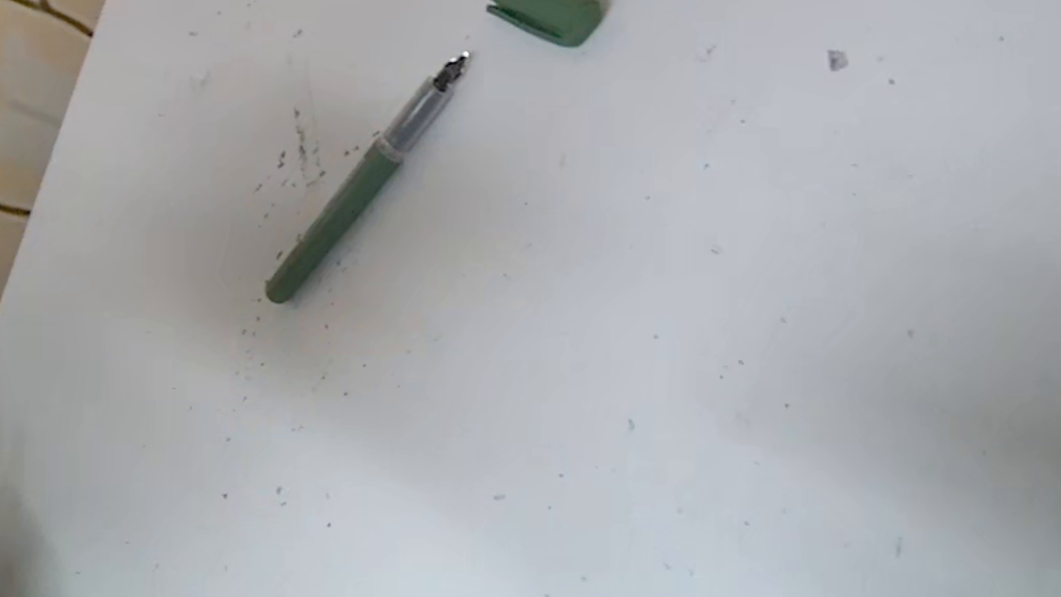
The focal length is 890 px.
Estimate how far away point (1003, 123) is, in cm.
18.8
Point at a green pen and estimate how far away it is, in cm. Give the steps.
Location: (373, 171)
Edges: (275, 302), (461, 53)
Apparent span = sqrt((461 - 275)^2 + (302 - 53)^2) = 311 px
Real span: about 12.0 cm
Distance from the camera = focal length * real span / apparent span = 890 * 12.0 / 311 = 34.3 cm
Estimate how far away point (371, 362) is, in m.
0.314
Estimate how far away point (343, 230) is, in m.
0.343
